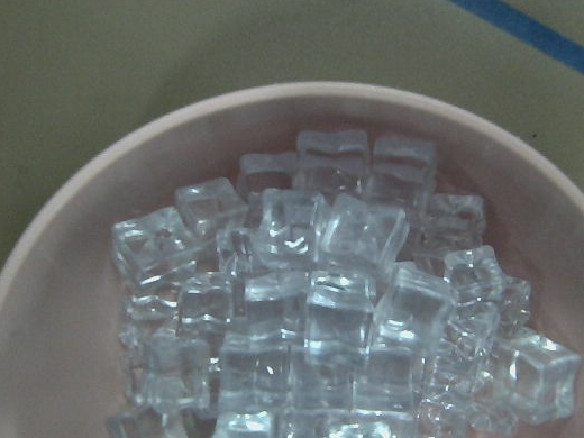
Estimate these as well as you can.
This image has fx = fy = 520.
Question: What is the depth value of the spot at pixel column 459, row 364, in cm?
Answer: The depth is 19.2 cm.

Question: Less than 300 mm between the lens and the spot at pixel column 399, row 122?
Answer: yes

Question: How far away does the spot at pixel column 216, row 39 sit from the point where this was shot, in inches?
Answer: About 9.0 in.

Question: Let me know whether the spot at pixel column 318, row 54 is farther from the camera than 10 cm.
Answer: yes

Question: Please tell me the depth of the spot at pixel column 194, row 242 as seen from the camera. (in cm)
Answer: About 19.5 cm.

